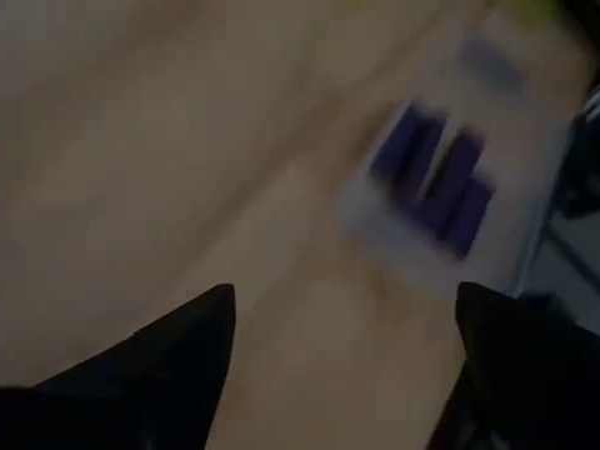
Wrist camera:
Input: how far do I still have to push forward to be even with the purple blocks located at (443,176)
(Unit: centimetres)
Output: 23.8 centimetres.
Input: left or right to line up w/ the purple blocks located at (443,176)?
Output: Right.
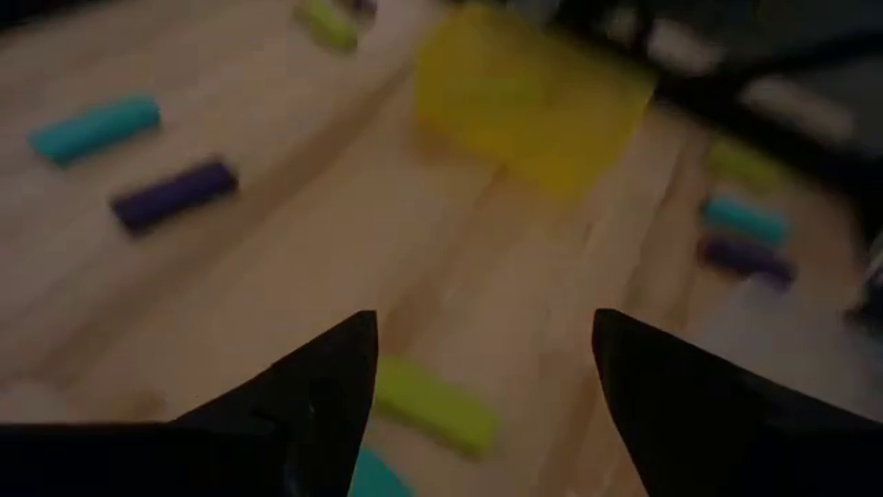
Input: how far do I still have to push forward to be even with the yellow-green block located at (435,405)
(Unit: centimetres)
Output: 11.1 centimetres.
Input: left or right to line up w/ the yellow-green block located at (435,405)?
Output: Left.
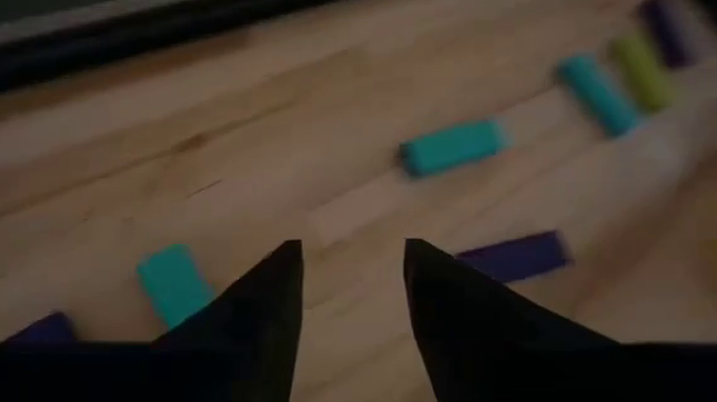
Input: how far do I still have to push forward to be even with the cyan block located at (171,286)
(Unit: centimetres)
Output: 6.9 centimetres.
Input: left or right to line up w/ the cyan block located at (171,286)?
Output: Left.
